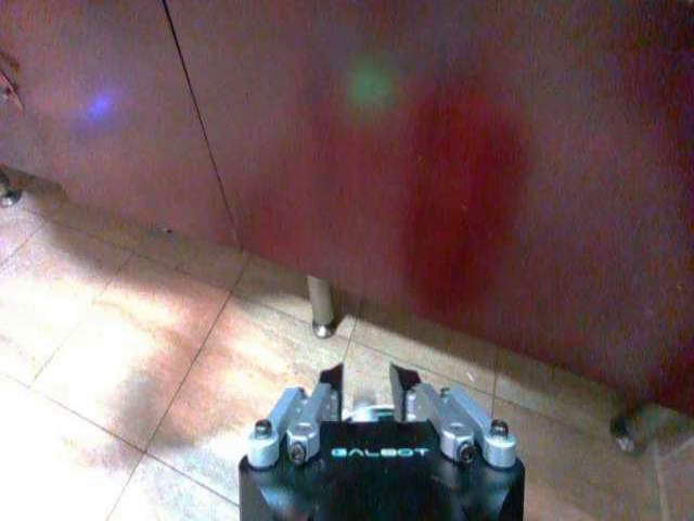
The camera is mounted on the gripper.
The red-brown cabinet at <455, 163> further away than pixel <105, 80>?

no

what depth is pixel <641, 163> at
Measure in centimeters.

The depth is 33 centimeters.

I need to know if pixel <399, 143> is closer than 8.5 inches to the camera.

no

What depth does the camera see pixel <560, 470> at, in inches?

The camera is 26 inches from pixel <560, 470>.

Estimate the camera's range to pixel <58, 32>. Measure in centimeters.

That's 50 centimeters.

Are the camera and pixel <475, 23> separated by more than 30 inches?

no

